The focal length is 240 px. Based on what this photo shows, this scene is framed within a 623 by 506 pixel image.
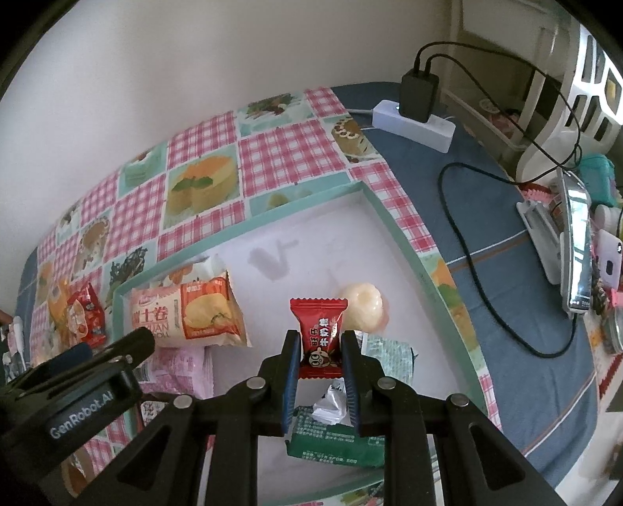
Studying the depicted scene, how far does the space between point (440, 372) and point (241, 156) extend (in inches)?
13.15

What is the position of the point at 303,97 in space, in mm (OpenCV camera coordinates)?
(-15, -260, 345)

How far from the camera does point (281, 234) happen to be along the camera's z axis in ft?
0.756

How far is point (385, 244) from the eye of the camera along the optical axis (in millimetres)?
210

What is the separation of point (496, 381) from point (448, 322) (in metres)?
0.081

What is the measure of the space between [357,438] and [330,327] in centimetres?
8.5

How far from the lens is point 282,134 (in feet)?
1.024

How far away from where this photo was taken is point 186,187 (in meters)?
0.293

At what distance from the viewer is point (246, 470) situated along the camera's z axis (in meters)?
0.037

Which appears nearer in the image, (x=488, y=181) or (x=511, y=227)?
(x=511, y=227)

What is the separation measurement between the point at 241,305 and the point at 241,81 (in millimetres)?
377

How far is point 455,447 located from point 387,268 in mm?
166

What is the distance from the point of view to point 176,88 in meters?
0.301

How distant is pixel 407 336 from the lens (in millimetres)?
171

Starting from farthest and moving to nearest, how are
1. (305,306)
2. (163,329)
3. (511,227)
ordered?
(511,227) > (163,329) > (305,306)

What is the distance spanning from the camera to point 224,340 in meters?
0.147

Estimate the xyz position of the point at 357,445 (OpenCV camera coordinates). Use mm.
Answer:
(29, 122, 117)

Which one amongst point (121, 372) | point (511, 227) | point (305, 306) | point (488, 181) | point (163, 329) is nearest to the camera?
point (121, 372)

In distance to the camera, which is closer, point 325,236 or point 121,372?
point 121,372

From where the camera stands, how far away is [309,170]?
0.888 feet

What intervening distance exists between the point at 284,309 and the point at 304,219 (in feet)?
0.289

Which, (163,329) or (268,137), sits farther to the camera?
(268,137)

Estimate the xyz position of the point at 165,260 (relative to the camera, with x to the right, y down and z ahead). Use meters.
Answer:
(-0.141, 0.004, 0.205)
